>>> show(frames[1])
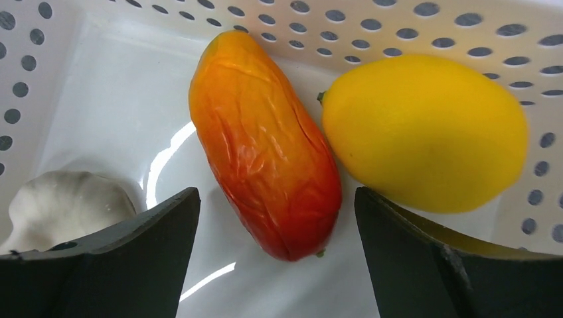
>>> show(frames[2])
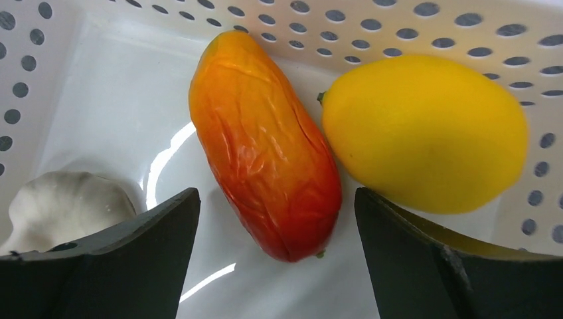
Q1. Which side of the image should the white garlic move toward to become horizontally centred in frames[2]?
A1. right

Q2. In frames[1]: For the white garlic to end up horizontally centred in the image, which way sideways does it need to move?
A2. right

